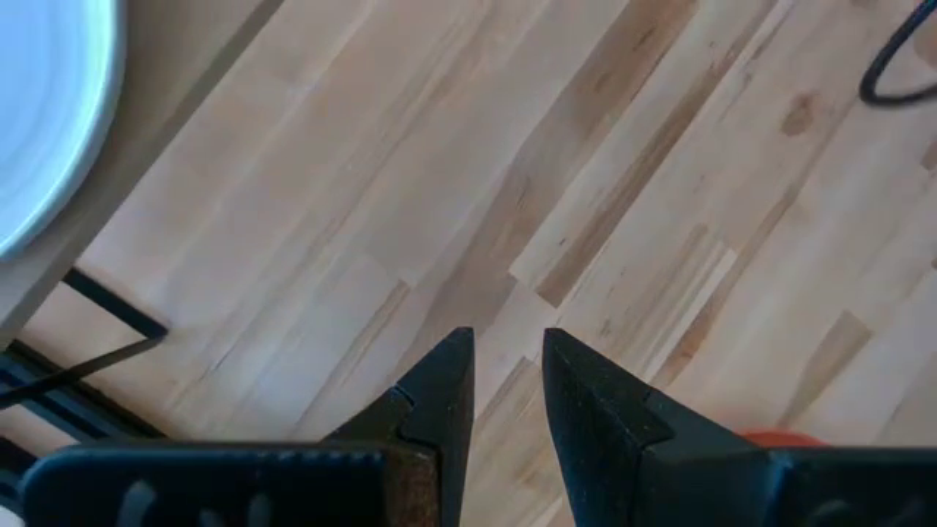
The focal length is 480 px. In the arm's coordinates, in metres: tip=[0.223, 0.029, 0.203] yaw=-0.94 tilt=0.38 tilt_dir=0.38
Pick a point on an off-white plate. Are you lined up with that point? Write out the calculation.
Off-white plate: pixel (60, 34)
Going straight down, the gripper lands at: (457, 303)
Offset right in the picture ≈ -0.140 m
Offset up in the picture ≈ 0.098 m
Picture right, in the arm's axes = (cos(yaw), sin(yaw)) = (cos(-0.94), sin(-0.94)) = (0.590, -0.808)
Picture up, in the arm's axes = (-sin(yaw), cos(yaw)) = (0.808, 0.590)
Move = offset right * picture right + offset up * picture up = -0.140 * (0.590, -0.808) + 0.098 * (0.808, 0.590) = (-0.003, 0.171) m
Goal = tip + move = (0.223, 0.029) + (-0.003, 0.171) = (0.220, 0.200) m
Distance to move = sqrt((-0.003)^2 + 0.171^2) = 0.171 m
Lined up (within 0.02 m)? 0.171 >= 0.02, so no
